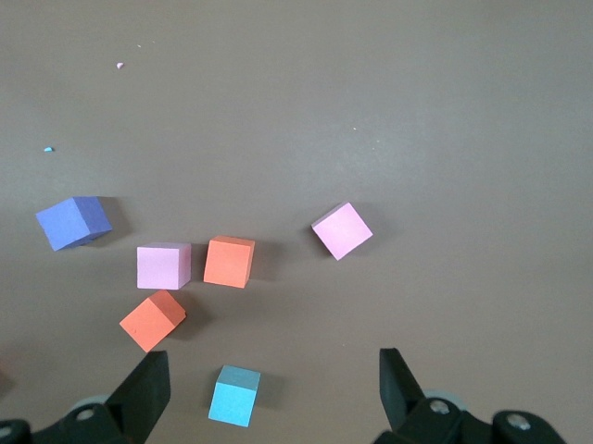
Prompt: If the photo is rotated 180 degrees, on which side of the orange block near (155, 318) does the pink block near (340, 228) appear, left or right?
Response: Left

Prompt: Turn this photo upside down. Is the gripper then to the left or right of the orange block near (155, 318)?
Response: Left

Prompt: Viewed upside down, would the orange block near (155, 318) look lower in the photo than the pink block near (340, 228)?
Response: No

